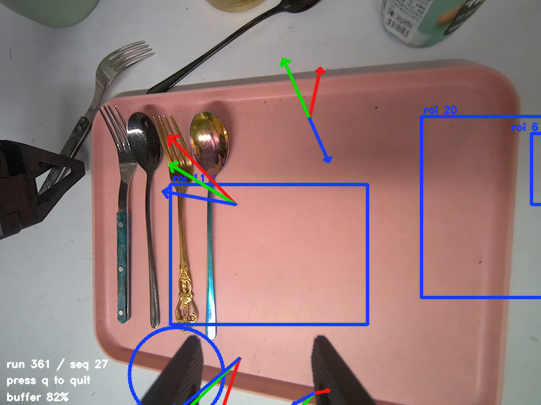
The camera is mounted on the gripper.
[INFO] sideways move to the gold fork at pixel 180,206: 0.080 m left.
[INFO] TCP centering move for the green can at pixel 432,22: 0.120 m right and 0.123 m up.
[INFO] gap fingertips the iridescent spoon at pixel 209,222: 0.160 m.
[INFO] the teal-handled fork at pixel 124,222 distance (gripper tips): 0.223 m.
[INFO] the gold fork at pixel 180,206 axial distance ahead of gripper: 0.162 m.
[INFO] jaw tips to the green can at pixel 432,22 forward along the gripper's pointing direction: 0.142 m.
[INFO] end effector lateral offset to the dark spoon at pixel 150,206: 0.116 m left.
